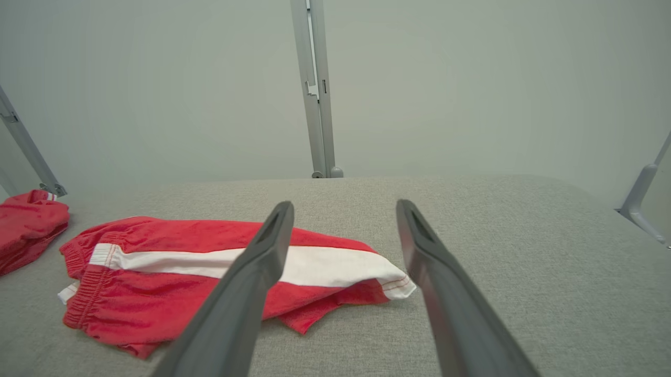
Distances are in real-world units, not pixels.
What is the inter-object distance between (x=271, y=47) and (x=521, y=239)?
667mm

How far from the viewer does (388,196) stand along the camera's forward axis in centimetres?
40.9

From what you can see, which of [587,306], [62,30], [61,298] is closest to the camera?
[587,306]

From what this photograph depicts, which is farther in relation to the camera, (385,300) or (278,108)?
(278,108)

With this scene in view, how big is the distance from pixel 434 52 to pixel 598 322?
0.622 metres

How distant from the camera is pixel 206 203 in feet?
1.386

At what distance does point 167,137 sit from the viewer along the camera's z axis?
2.591ft

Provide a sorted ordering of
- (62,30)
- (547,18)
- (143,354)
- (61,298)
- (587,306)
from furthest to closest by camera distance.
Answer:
(62,30)
(547,18)
(61,298)
(587,306)
(143,354)

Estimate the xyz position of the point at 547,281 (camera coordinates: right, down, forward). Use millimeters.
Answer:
(211, 93, 251)

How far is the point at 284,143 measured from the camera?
77.3 cm

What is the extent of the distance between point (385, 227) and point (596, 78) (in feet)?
2.439

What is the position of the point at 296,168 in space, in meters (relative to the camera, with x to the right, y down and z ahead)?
(-0.120, -0.059, 0.811)

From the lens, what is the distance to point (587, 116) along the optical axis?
67.3 centimetres

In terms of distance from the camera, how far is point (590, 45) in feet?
1.949

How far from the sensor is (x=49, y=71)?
71.0 centimetres

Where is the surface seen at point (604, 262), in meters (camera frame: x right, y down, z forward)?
(0.293, 0.081, 0.269)

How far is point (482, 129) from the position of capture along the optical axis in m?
0.717

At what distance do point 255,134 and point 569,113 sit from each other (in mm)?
872

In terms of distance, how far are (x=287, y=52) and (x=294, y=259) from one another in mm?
592

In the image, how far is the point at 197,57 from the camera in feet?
2.211

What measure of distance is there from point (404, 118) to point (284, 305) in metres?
0.631

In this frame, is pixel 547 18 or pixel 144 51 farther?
pixel 144 51

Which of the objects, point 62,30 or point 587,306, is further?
point 62,30
